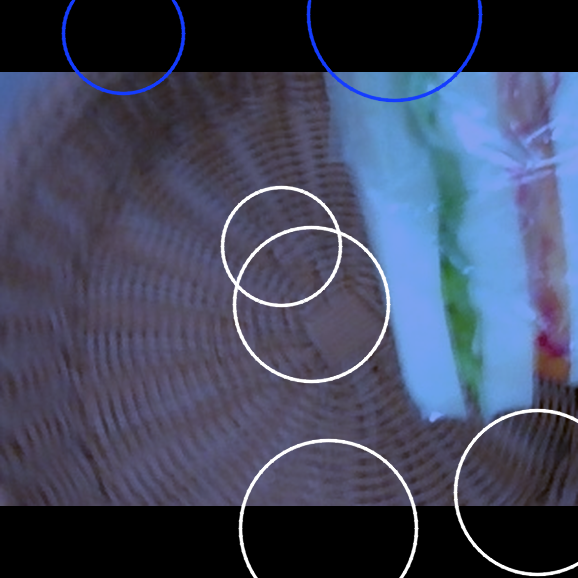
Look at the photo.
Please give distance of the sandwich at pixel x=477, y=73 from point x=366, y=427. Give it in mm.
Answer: Roughly 208 millimeters.
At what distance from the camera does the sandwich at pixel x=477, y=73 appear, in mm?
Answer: Roughly 109 millimeters.
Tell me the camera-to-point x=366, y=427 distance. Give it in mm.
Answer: Roughly 296 millimeters.
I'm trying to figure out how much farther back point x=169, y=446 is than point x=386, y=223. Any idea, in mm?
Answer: Roughly 163 millimeters.
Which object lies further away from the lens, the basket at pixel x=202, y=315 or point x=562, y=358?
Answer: The basket at pixel x=202, y=315.
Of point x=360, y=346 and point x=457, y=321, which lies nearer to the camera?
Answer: Point x=457, y=321.
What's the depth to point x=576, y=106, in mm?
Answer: Roughly 108 millimeters.
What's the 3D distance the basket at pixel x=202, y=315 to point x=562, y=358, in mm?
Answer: Roughly 190 millimeters.
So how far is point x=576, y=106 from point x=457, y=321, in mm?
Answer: Roughly 44 millimeters.
